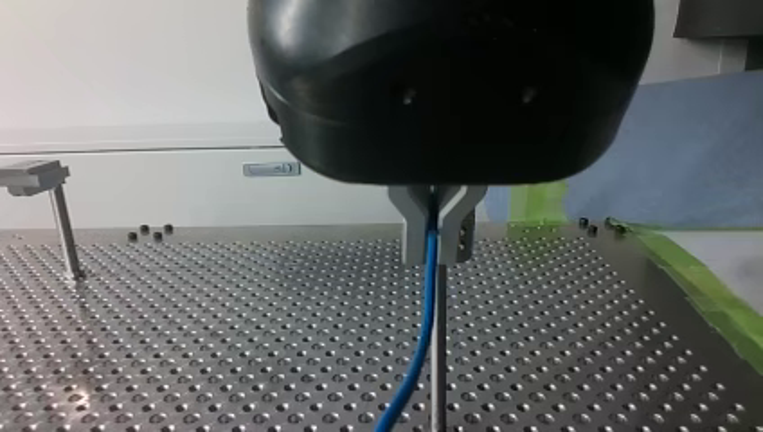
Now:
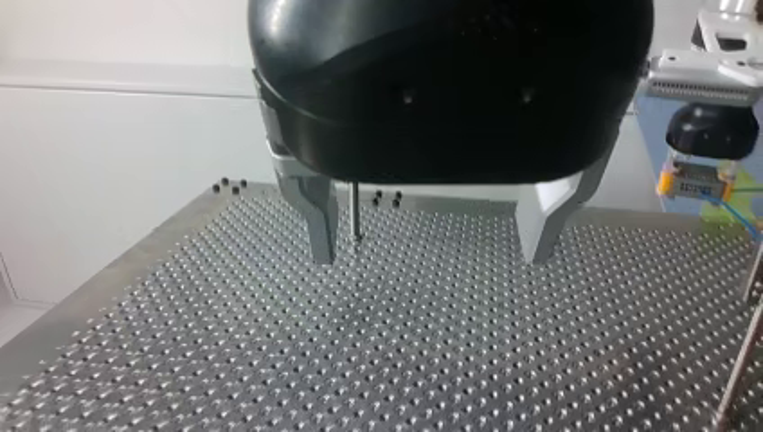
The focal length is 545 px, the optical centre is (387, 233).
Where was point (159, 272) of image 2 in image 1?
out of view
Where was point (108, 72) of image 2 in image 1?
out of view
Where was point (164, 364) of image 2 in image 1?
out of view
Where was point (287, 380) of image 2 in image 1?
out of view
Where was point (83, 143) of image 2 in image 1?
out of view
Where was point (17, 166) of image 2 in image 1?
out of view
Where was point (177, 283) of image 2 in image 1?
out of view
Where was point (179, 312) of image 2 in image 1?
out of view
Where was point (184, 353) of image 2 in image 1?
out of view
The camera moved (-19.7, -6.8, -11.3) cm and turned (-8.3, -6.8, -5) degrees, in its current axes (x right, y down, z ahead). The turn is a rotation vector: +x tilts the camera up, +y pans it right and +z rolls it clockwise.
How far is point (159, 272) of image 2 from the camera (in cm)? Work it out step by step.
In image 1: out of view, so can't triangulate
Estimated depth ≈ 59.6 cm
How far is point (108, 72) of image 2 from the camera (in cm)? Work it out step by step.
In image 1: out of view, so can't triangulate
Estimated depth ≈ 143.7 cm
